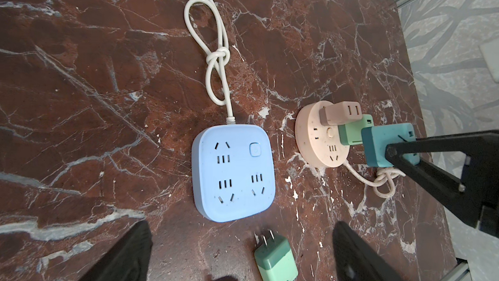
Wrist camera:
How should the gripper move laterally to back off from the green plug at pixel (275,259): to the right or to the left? left
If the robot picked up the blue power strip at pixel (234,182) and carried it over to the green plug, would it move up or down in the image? down
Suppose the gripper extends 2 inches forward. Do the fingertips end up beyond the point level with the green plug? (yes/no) no
